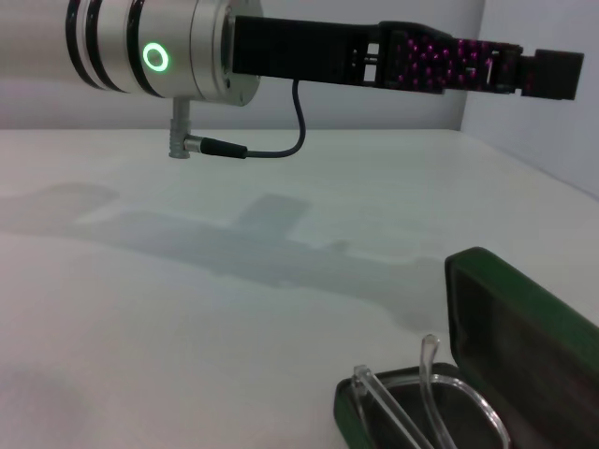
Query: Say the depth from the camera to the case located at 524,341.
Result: about 21.3 cm
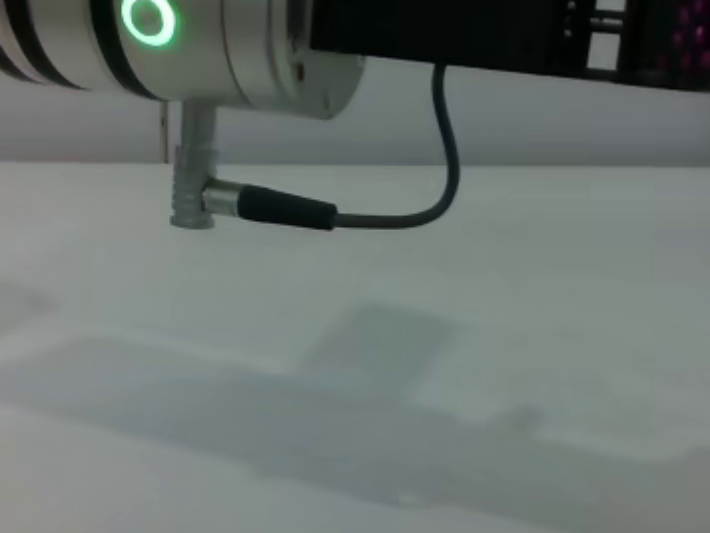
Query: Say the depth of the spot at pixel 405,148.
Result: about 72.1 cm
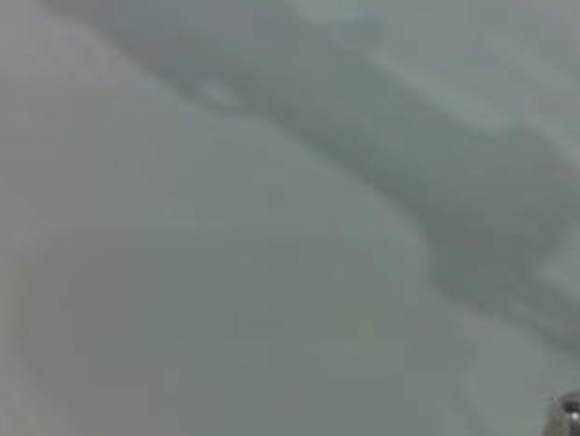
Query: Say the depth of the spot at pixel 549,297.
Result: about 31.1 cm
